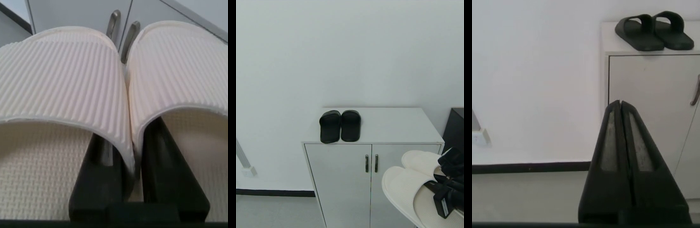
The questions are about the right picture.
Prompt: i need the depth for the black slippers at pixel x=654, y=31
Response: approximately 19.1 inches

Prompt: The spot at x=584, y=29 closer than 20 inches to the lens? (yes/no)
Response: no

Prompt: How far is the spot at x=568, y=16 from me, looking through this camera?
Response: approximately 25.0 inches

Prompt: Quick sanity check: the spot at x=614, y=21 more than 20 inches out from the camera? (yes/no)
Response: yes

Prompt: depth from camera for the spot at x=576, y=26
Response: approximately 25.6 inches

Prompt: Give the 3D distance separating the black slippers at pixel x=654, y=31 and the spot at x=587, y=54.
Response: approximately 10.2 inches

